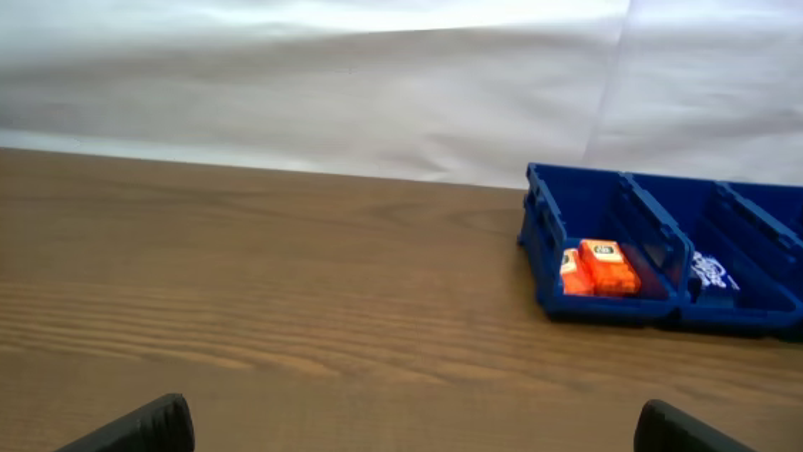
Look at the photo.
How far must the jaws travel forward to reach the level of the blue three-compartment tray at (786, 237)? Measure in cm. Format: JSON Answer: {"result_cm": 29.3}
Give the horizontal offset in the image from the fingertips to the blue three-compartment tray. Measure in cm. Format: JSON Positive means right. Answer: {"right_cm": 29.6}
